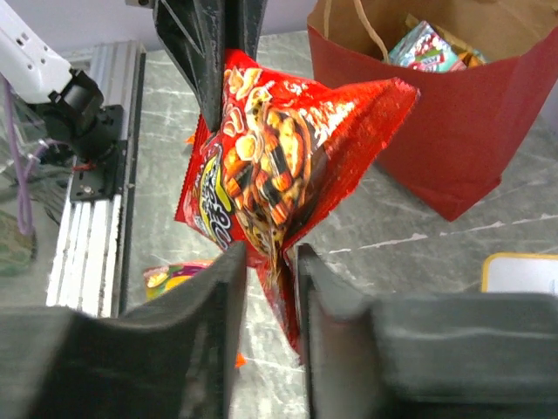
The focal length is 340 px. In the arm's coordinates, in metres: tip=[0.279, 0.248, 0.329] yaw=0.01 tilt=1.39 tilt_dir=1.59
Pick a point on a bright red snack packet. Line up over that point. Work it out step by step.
Bright red snack packet: at (295, 144)
Spot straight below the gripper: (278, 245)
Offset right in the picture ≈ 0.008 m
Offset up in the picture ≈ 0.020 m
Picture right, in the arm's axes = (cos(yaw), sin(yaw)) = (cos(0.01), sin(0.01)) = (1.000, 0.010)
Picture up, in the arm's axes = (-sin(yaw), cos(yaw)) = (-0.010, 1.000)
Move = offset right × picture right + offset up × picture up = 0.008 × (1.000, 0.010) + 0.020 × (-0.010, 1.000) = (0.008, 0.020) m
Target = tip + move = (0.279, 0.248) + (0.008, 0.020) = (0.287, 0.268) m
Length of the move = √(0.008² + 0.020²) = 0.022 m
Lined up to begin with (within 0.02 m)? 0.022 ≥ 0.02, so no
